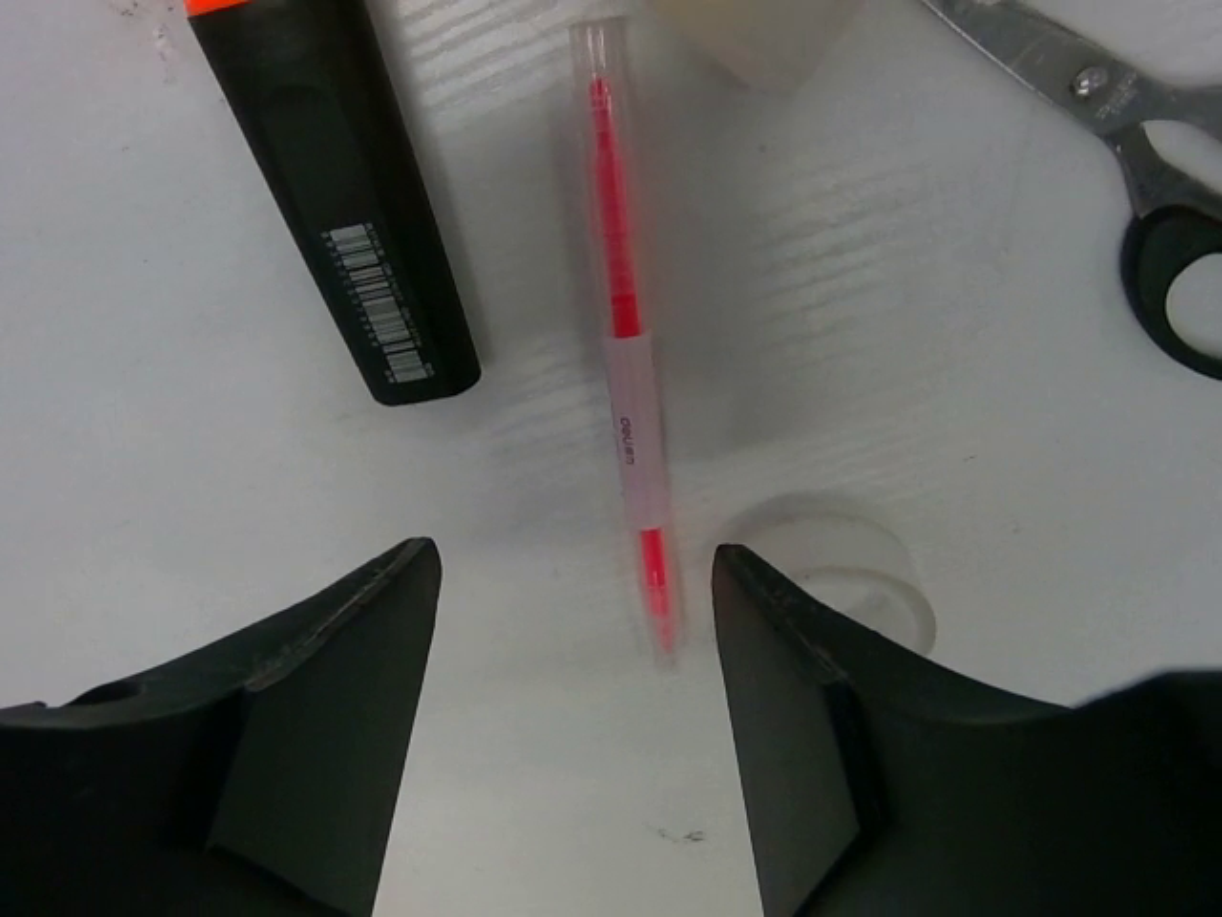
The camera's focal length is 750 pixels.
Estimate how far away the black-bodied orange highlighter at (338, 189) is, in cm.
13.4
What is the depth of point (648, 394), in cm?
16.0
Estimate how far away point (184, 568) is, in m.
0.198
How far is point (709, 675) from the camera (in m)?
0.211
